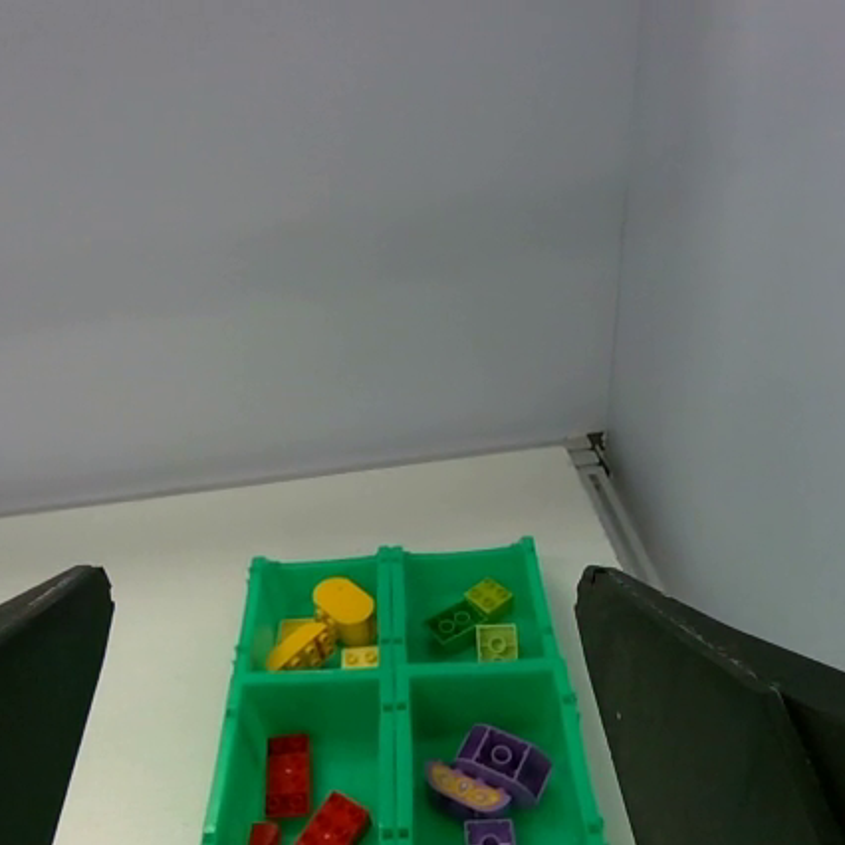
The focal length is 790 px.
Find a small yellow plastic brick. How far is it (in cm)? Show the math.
Position in the image: (342, 605)
Edge pixels: (342, 577), (346, 644)
Size in pixels = sqrt((346 - 342)**2 + (644 - 577)**2) = 67 px
Actual size ~ 6.1 cm
Depth = focal length * actual size / size in pixels = 790 * 6.1 / 67 = 71.9 cm
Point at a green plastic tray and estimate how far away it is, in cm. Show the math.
Position in the image: (387, 719)
Edge pixels: (219, 745), (580, 745)
Size in pixels = 580 - 219 = 361 px
Actual size ~ 23.7 cm
Depth = focal length * actual size / size in pixels = 790 * 23.7 / 361 = 51.9 cm
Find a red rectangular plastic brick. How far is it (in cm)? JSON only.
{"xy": [338, 824], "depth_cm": 53.2}
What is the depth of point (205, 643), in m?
0.712
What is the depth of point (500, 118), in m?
0.704
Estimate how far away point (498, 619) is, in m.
0.680
